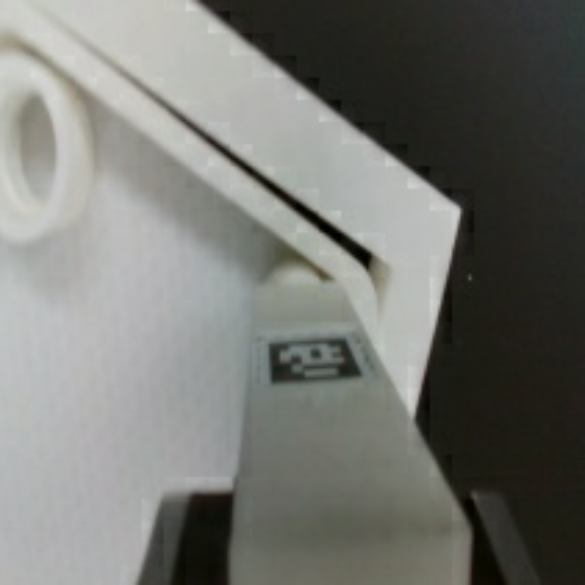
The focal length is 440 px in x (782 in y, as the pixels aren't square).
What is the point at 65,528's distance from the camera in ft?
0.609

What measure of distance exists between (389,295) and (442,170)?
48 millimetres

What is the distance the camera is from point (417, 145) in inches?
7.34

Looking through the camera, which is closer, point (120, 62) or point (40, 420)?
point (120, 62)

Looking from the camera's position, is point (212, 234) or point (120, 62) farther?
point (212, 234)

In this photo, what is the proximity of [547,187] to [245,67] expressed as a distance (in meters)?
0.136

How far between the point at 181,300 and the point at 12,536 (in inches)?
3.52

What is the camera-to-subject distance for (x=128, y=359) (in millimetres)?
182

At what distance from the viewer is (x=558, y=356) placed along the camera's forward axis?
0.653ft

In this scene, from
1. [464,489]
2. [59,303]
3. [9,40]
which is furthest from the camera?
[464,489]

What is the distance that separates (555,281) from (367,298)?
9.7cm

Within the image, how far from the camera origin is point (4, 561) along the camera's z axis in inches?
7.26

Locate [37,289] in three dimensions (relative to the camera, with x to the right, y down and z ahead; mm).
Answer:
(-101, -1, 177)

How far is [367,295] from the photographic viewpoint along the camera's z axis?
0.163 metres

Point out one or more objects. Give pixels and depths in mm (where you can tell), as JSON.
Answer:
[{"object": "leg", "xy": [334, 447]}, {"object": "round socket", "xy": [20, 142], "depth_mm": 168}, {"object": "tabletop", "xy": [126, 350], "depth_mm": 182}]

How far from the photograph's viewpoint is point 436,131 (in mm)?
187

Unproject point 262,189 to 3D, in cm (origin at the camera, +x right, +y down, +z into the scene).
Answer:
(-1.1, -2.0, 15.4)

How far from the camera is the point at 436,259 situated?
0.536 ft
